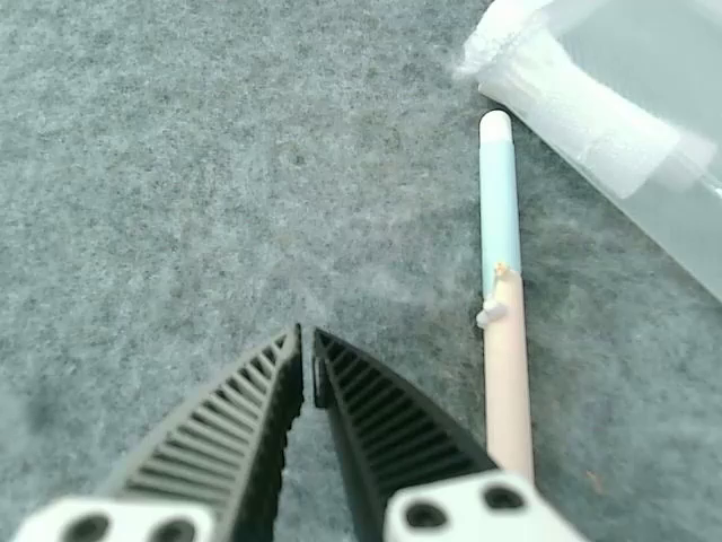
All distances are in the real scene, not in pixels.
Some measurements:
Q: distance between the spot at pixel <564, 165> and the spot at pixel <560, 477>?
10.4 cm
Tell me the distance between the camera and the spot at pixel <175, 28>.
20.0 cm
Estimate the distance between the camera and the spot at pixel <193, 247>.
16.7 cm
closer one? the spot at pixel <564, 165> / the spot at pixel <560, 477>
the spot at pixel <560, 477>
Would you say the spot at pixel <129, 314> sits under 30 cm away from the camera?
yes
Give me the range from the camera to the spot at pixel <117, 267>.
16.4 cm
Checking: how far is the spot at pixel <668, 313> from the spot at pixel <129, 314>?
17.0 cm
Estimate the distance between the camera and the spot at pixel <668, 313>.
16.4 cm
